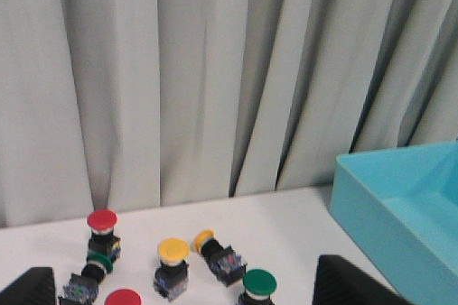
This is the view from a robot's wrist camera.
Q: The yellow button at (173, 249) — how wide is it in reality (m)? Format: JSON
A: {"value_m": 0.037}
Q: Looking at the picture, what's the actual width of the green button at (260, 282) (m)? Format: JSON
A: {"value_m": 0.037}
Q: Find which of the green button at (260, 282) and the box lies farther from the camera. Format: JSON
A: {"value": "box"}
